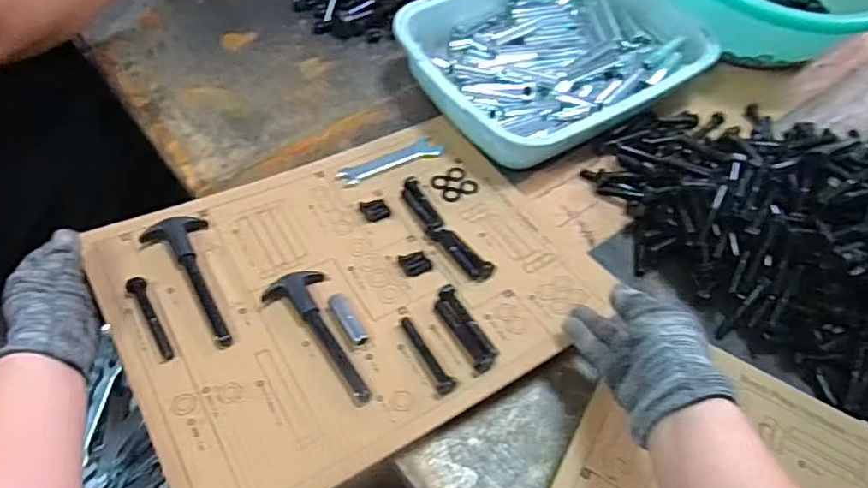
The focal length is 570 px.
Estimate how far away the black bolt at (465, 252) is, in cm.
49.9
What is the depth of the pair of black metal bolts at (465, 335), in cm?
45.5
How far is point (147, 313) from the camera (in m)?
0.442
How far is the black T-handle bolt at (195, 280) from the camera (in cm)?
47.2
